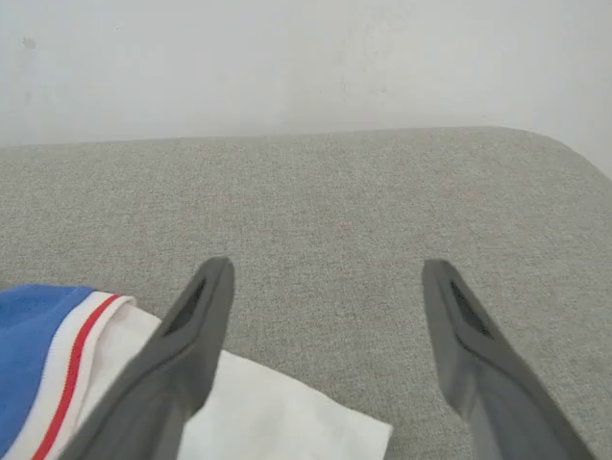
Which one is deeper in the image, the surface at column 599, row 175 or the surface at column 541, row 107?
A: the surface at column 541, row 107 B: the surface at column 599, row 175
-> A
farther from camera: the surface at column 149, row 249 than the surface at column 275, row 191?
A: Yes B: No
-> B
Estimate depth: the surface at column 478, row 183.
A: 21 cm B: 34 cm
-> B
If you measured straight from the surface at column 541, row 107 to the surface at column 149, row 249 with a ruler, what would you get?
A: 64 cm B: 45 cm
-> B
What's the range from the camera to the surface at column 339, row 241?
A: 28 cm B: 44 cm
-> A
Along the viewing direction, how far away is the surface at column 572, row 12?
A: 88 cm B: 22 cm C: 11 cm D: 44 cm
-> D
